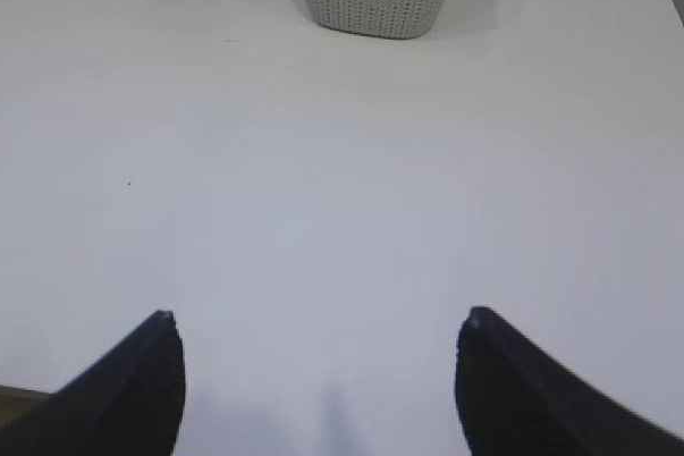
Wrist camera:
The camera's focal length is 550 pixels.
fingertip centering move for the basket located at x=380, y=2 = 6 centimetres right and 3 centimetres up
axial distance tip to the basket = 43 centimetres
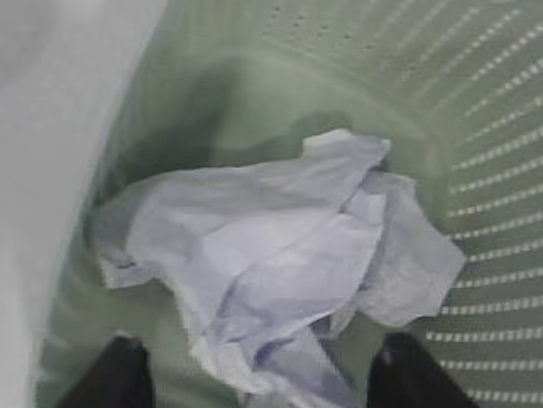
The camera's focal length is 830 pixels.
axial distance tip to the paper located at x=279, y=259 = 13 centimetres
